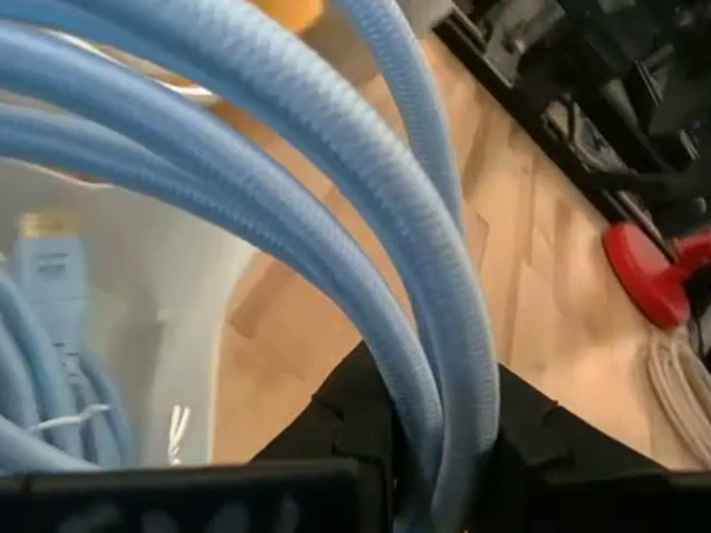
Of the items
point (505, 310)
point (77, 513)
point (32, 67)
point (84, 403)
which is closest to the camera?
point (77, 513)

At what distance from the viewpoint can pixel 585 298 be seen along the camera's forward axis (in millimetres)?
542

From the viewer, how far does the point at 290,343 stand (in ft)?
0.914

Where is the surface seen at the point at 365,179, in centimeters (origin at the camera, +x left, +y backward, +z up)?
(-0.1, -6.3, 1.0)

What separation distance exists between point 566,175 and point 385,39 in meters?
0.713

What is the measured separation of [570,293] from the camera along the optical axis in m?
0.524

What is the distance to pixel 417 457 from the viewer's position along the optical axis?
0.077 m

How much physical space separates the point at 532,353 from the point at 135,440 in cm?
30.3

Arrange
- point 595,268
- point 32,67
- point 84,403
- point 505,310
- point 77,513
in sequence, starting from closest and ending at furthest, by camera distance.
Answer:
point 77,513 → point 32,67 → point 84,403 → point 505,310 → point 595,268

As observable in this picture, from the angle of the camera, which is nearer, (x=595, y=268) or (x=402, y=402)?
(x=402, y=402)

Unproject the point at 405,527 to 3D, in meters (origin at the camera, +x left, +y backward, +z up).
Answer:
(-0.007, -0.080, -0.039)

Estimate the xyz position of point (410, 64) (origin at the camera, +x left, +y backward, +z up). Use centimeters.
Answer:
(-0.8, -8.0, 3.0)

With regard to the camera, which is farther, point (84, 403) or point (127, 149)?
point (84, 403)

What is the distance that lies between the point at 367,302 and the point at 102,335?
0.184m

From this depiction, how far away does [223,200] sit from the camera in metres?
0.070

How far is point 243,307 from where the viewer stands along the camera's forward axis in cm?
27.3

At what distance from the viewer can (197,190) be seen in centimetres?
7.1

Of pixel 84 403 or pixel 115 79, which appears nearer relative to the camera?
pixel 115 79

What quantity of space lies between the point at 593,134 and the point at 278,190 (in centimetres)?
75.8

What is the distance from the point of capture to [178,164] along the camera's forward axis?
6.7 cm

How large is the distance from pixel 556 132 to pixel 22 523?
76.5 centimetres

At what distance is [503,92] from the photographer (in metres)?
0.696
